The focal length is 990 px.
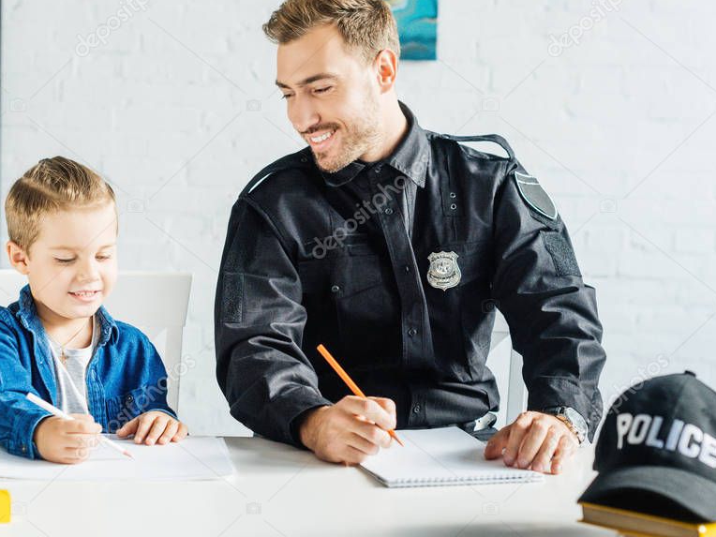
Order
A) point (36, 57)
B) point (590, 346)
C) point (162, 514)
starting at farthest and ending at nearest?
point (36, 57) → point (590, 346) → point (162, 514)

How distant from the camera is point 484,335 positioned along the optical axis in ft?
5.21

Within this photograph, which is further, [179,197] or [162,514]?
[179,197]

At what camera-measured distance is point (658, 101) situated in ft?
8.98

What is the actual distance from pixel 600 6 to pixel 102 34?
4.41 feet

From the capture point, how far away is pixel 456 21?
2.67 meters

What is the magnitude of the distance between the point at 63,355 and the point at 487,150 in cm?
164

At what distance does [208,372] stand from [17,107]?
89cm

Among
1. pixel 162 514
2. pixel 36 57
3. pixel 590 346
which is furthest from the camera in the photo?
pixel 36 57

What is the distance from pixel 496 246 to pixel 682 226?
1403 mm

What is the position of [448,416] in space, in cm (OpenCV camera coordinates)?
(14, 23, 153)

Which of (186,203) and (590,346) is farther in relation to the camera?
(186,203)

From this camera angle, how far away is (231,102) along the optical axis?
8.71ft

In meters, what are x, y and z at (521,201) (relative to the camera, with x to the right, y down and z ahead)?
(0.26, -0.11, 1.57)

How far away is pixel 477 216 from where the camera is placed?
1543 millimetres

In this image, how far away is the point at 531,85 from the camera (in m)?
2.71

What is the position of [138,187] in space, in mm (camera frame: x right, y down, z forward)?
(-599, -220, 2665)

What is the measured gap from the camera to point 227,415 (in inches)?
108

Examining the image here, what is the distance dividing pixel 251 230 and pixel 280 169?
0.11 meters

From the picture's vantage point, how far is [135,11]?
103 inches

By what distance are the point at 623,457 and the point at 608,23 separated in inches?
81.4

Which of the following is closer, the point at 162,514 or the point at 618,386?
the point at 162,514

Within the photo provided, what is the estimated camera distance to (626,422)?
89cm
